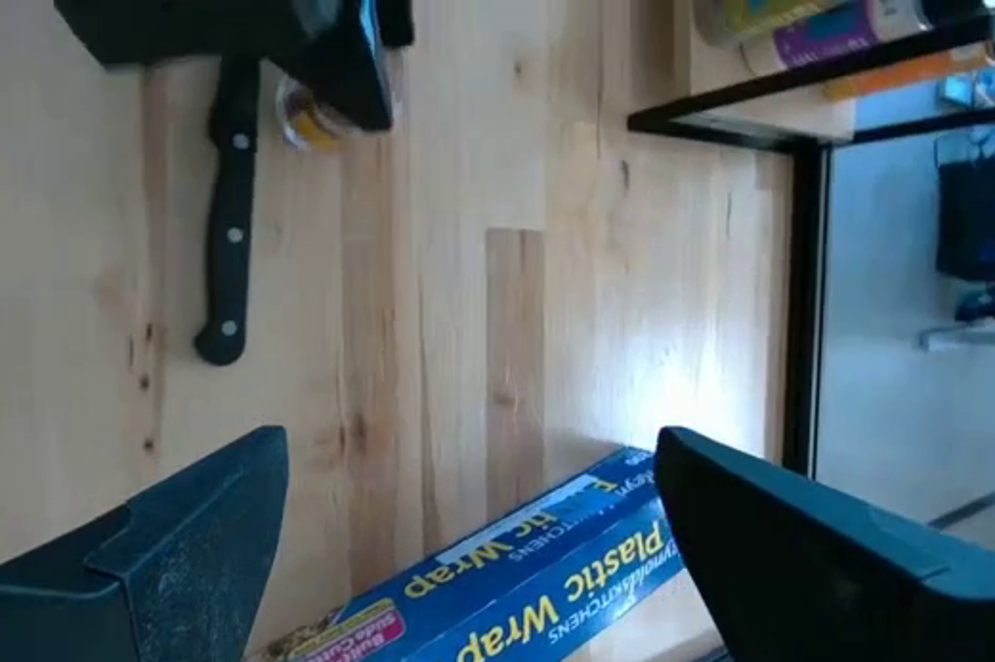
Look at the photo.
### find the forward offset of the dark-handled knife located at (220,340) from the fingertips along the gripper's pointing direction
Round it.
Approx. 0.15 metres.

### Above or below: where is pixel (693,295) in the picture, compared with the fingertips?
Above.

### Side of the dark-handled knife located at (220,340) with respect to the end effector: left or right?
Left.

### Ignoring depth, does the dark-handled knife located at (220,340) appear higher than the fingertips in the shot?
Yes.

